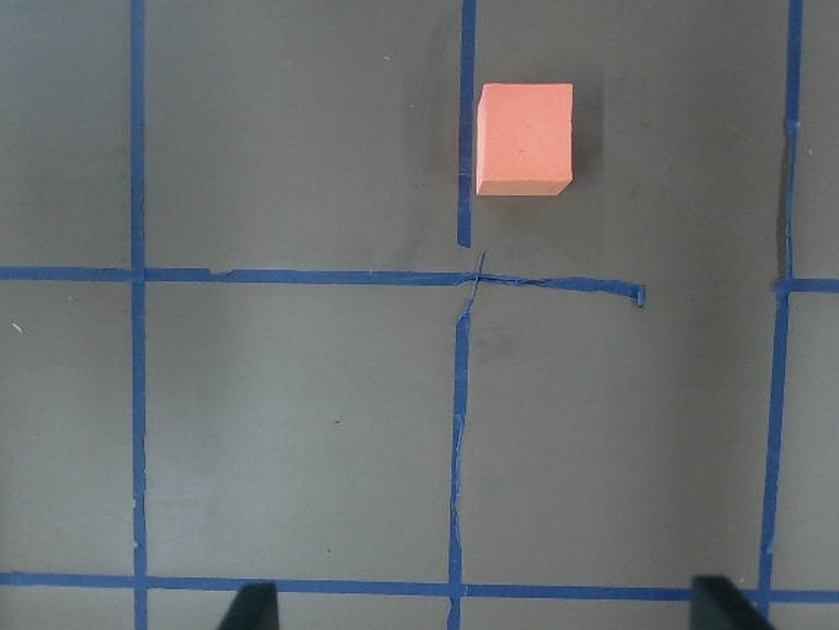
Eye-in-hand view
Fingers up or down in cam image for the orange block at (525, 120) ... up
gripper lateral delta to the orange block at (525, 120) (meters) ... right 0.05
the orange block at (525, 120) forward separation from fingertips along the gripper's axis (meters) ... 0.29
